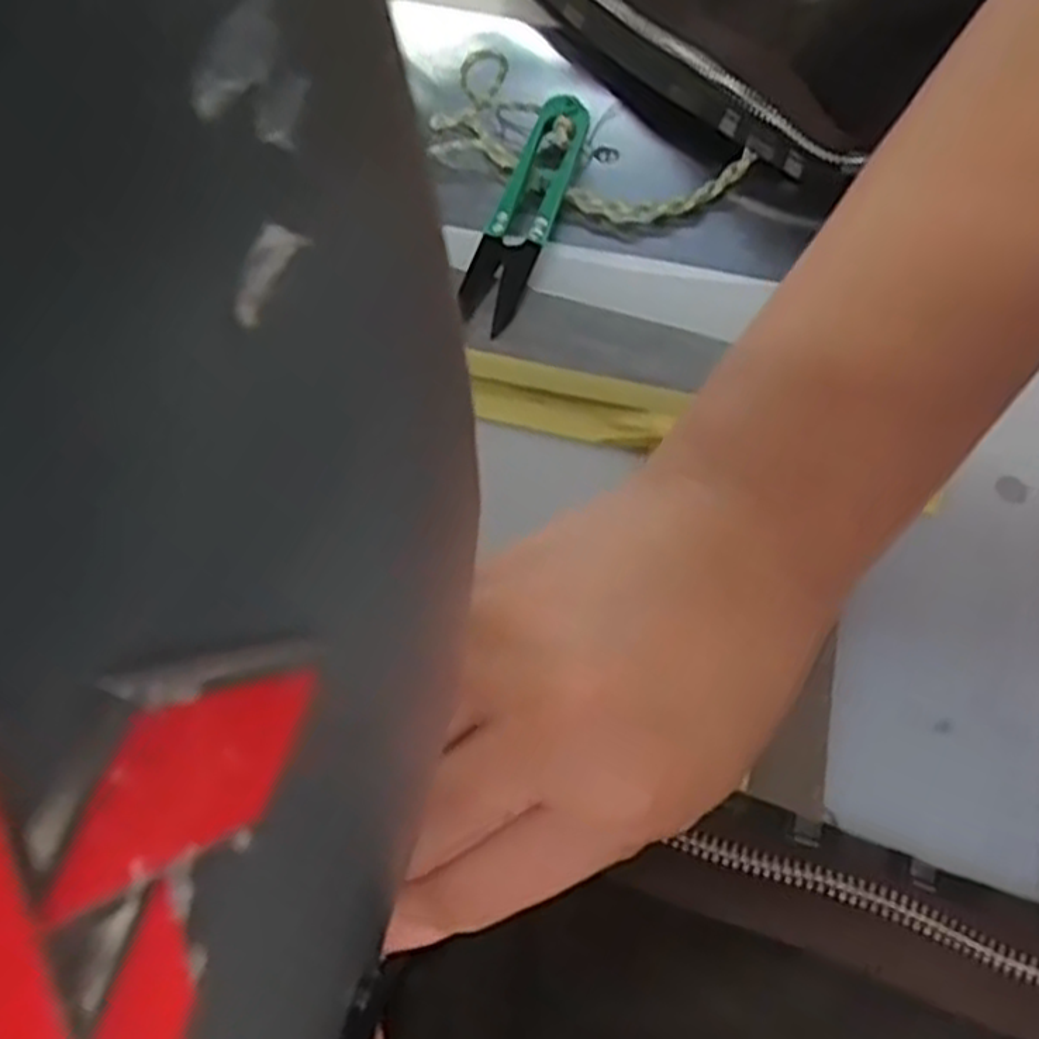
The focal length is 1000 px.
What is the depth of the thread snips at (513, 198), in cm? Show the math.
Opposite edges: (567, 94), (468, 320)
True span ≈ 8.7 cm
Span in the image = √((567 - 468)² + (320 - 94)²) = 247 px
Depth = focal length × true span / span in the image = 1000 × 8.7 / 247 = 35.2 cm
